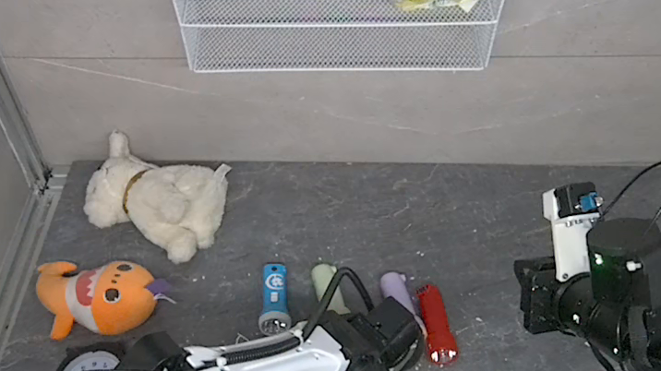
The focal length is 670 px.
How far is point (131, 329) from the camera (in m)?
0.977
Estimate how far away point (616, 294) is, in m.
0.551
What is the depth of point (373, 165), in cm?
124.1
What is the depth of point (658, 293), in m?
0.530
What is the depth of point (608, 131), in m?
1.208
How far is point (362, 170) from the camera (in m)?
1.226
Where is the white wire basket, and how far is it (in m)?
(385, 8), 0.918 m
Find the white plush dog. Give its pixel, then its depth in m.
(181, 208), 1.044 m
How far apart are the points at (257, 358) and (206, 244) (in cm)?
55.5
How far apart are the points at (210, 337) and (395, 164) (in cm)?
47.3
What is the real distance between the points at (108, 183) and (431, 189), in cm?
55.6
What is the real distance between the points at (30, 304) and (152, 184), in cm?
26.5
